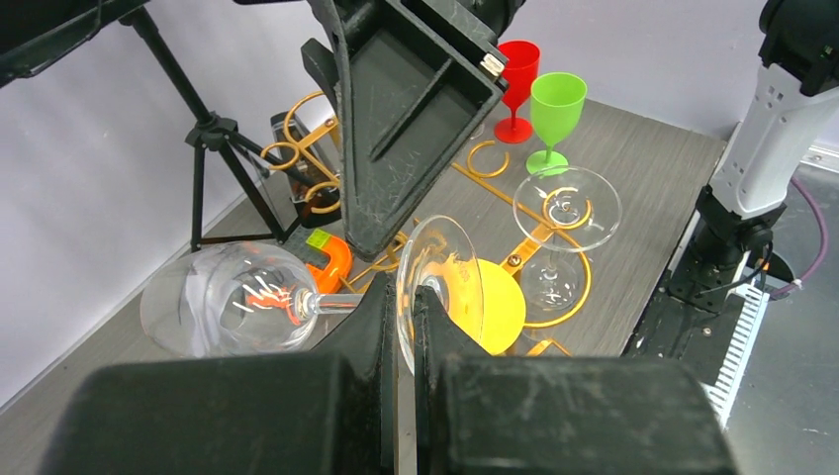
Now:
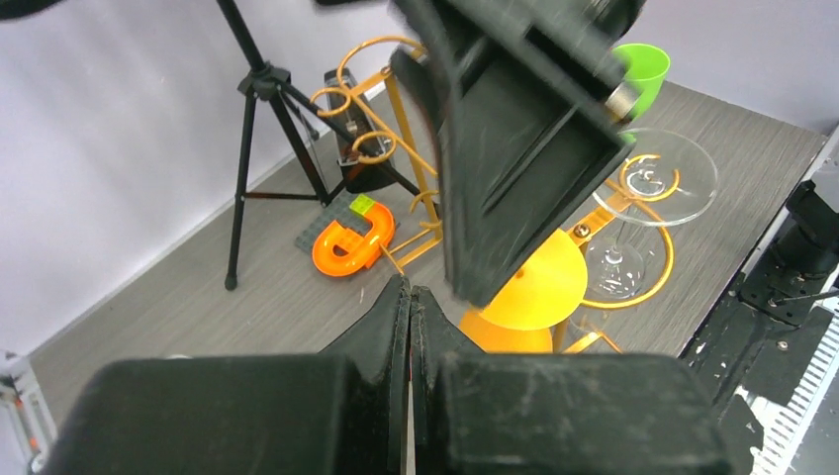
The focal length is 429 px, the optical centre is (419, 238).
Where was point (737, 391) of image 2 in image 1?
hidden
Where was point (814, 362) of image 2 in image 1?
[733, 343]
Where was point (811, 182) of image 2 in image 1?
[710, 187]
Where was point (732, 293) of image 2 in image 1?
[662, 289]
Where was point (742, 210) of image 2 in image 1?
[664, 213]
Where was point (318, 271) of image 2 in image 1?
hidden
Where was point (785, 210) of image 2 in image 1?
[696, 210]
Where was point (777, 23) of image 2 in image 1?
[673, 47]
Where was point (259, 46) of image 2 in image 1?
[203, 93]
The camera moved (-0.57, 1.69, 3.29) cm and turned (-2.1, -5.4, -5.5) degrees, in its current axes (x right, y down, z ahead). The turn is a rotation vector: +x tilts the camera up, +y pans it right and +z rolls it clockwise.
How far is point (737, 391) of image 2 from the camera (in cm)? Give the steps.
Match in image 1: hidden, so can't triangulate
Depth ≈ 48.9 cm
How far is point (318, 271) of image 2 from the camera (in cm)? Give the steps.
Match in image 1: hidden, so can't triangulate
Depth ≈ 67.4 cm
